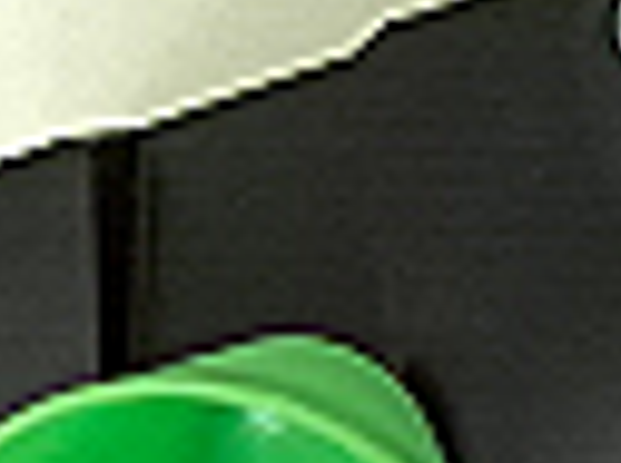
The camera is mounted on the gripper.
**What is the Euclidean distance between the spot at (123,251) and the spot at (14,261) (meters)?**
About 0.076 m

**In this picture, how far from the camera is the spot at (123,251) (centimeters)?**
About 60.1 cm

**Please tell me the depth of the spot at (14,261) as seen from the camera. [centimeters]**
About 61.0 cm

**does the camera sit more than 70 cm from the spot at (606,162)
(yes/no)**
No

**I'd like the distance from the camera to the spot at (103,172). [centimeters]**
About 60.5 cm

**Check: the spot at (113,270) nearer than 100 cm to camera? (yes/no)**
Yes

